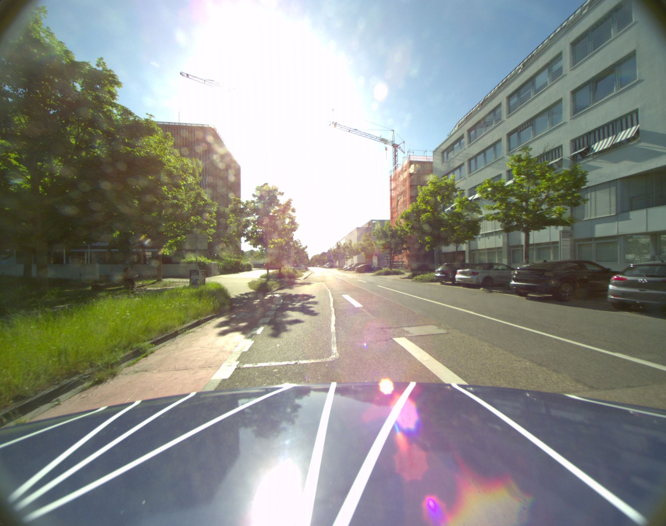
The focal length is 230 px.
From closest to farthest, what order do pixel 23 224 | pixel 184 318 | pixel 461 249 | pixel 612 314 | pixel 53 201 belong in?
1. pixel 184 318
2. pixel 612 314
3. pixel 53 201
4. pixel 23 224
5. pixel 461 249

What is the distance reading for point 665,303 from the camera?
5847 millimetres

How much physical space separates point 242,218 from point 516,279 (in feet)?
49.8

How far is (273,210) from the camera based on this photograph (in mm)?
16457

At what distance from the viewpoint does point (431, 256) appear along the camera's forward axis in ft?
137

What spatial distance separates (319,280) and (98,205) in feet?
54.2

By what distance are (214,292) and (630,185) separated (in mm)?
24136

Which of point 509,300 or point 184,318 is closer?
point 184,318

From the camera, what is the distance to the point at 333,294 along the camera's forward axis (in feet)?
40.0

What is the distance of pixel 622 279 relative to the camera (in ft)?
22.1

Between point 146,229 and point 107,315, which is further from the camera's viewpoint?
point 146,229

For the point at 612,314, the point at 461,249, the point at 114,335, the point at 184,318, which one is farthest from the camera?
the point at 461,249

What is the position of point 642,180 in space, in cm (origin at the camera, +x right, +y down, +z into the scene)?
(1836, -505, 1394)

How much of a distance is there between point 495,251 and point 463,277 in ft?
49.0

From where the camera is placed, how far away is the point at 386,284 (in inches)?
676

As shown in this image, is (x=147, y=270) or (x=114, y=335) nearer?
(x=114, y=335)

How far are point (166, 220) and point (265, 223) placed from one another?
21.4 feet

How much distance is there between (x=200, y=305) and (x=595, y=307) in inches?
519

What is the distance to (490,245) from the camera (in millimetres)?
24787

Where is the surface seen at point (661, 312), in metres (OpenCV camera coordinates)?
(8.34, 1.21, 5.96)

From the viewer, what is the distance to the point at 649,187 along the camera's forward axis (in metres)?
13.8

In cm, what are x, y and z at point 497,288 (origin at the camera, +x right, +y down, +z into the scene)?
(866, 123, 1241)

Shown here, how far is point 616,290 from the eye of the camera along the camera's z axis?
681 cm
